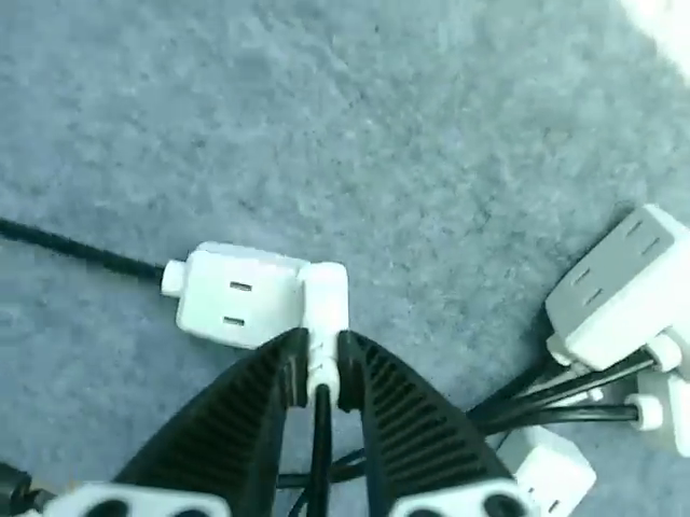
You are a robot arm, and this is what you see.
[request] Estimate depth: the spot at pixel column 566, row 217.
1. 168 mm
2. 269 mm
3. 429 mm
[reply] 1.
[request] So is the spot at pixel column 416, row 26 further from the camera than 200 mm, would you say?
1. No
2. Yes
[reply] 1.
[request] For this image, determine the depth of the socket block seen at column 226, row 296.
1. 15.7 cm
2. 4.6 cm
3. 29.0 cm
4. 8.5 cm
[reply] 1.
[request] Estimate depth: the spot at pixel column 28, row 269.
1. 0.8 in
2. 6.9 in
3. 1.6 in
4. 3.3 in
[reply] 2.
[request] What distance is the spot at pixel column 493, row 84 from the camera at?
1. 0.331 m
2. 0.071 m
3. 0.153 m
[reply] 3.
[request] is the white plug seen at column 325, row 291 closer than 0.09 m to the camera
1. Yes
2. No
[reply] 2.
